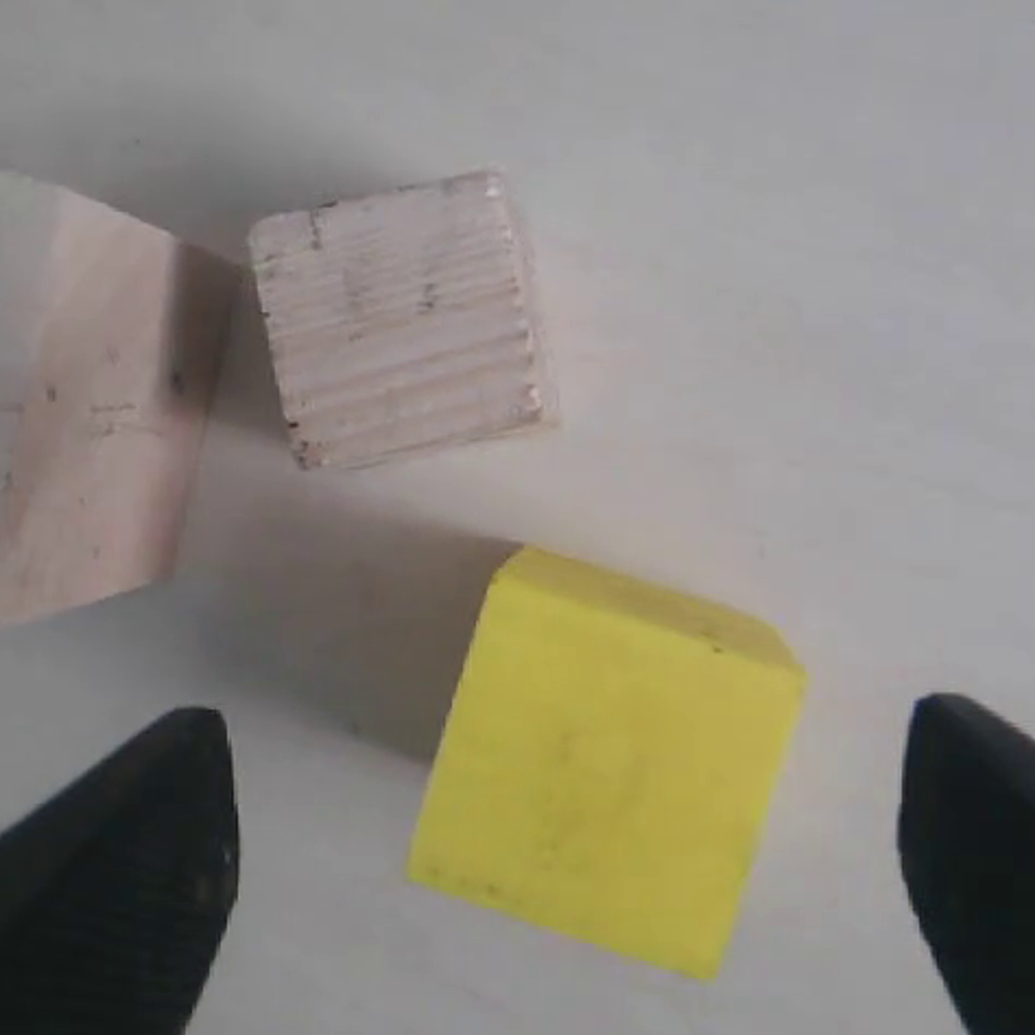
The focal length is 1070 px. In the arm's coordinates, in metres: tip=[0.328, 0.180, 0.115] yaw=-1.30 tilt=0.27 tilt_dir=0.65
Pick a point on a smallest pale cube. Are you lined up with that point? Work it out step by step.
Smallest pale cube: at (396, 295)
Going straight down, the gripper lands at: (597, 622)
Gap right in the picture ~ -0.041 m
Gap up in the picture ~ 0.059 m
Picture right, in the arm's axes = (cos(yaw), sin(yaw)) = (cos(-1.30), sin(-1.30)) = (0.267, -0.964)
Picture up, in the arm's axes = (-sin(yaw), cos(yaw)) = (0.964, 0.267)
Move = gap right * picture right + gap up * picture up = -0.041 * (0.267, -0.964) + 0.059 * (0.964, 0.267) = (0.046, 0.055) m
New position = tip + move = (0.328, 0.180) + (0.046, 0.055) = (0.374, 0.235) m
Distance to move = sqrt(0.046**2 + 0.055**2) = 0.072 m
Lined up (within 0.02 m)? 0.072 >= 0.02, so no
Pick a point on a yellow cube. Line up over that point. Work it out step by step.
Yellow cube: at (625, 708)
Going straight down, the gripper lands at: (597, 622)
Gap right in the picture ~ 0.005 m
Gap up in the picture ~ -0.015 m
Picture right, in the arm's axes = (cos(yaw), sin(yaw)) = (cos(-1.30), sin(-1.30)) = (0.267, -0.964)
Picture up, in the arm's axes = (-sin(yaw), cos(yaw)) = (0.964, 0.267)
Move = gap right * picture right + gap up * picture up = 0.005 * (0.267, -0.964) + (-0.015) * (0.964, 0.267) = (-0.013, -0.009) m
New position = tip + move = (0.328, 0.180) + (-0.013, -0.009) = (0.315, 0.171) m
Distance to move = sqrt((-0.013)**2 + (-0.009)**2) = 0.016 m
Lined up to begin with (within 0.02 m)? 0.016 < 0.02, so yes
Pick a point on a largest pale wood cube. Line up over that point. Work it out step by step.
Largest pale wood cube: at (42, 337)
Going straight down, the gripper lands at: (597, 622)
Gap right in the picture ~ -0.094 m
Gap up in the picture ~ 0.049 m
Picture right, in the arm's axes = (cos(yaw), sin(yaw)) = (cos(-1.30), sin(-1.30)) = (0.267, -0.964)
Picture up, in the arm's axes = (-sin(yaw), cos(yaw)) = (0.964, 0.267)
Move = gap right * picture right + gap up * picture up = -0.094 * (0.267, -0.964) + 0.049 * (0.964, 0.267) = (0.022, 0.104) m
New position = tip + move = (0.328, 0.180) + (0.022, 0.104) = (0.350, 0.284) m
Distance to move = sqrt(0.022**2 + 0.104**2) = 0.106 m
Lined up to begin with (within 0.02 m)? 0.106 >= 0.02, so no
